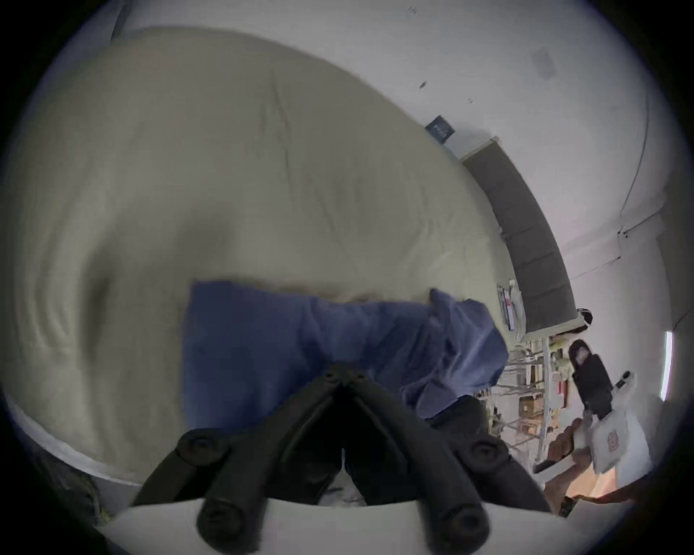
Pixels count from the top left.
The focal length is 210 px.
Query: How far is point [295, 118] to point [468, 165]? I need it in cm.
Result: 128.7 cm
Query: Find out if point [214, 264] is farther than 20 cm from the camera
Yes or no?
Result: No
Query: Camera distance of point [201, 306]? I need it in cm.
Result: 11.6 cm
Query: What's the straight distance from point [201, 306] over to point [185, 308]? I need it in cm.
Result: 1.4 cm
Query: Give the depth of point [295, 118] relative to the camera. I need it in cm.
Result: 25.1 cm
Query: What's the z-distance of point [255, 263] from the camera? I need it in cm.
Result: 15.5 cm
